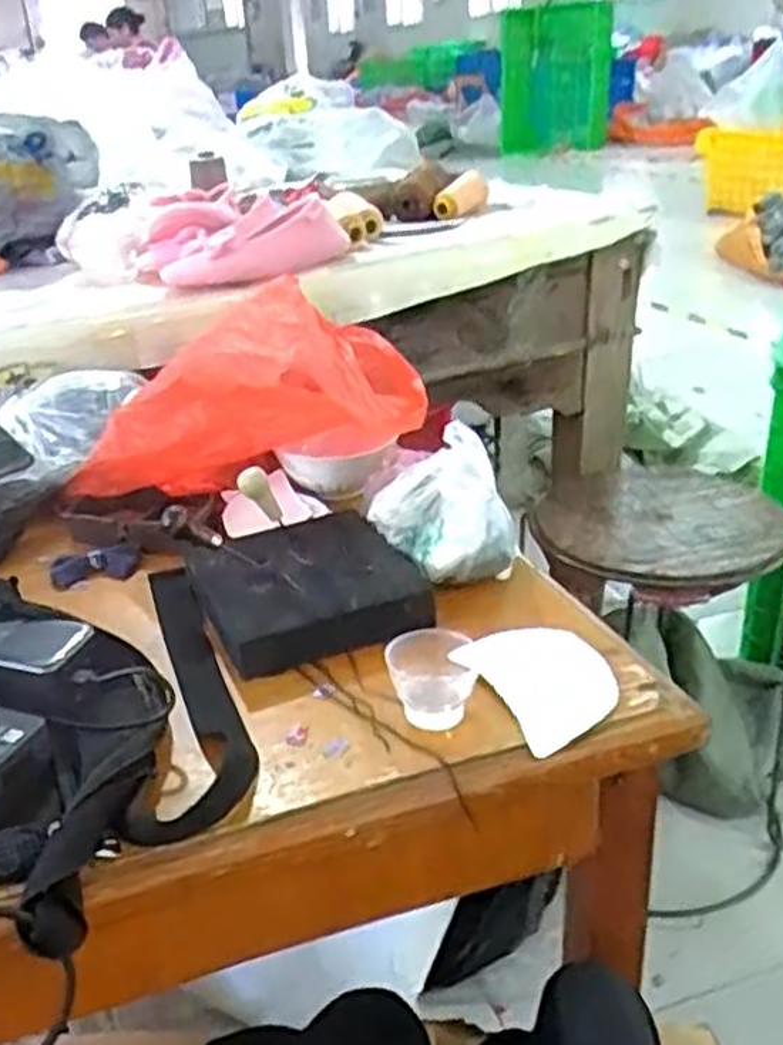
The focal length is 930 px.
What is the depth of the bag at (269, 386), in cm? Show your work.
Edges: (66, 491), (426, 392)
Actual size ~ 33.2 cm
Apparent size = sqrt((426 - 66)**2 + (491 - 392)**2) = 373 px
Distance from the camera = focal length * actual size / apparent size = 930 * 33.2 / 373 = 82.8 cm
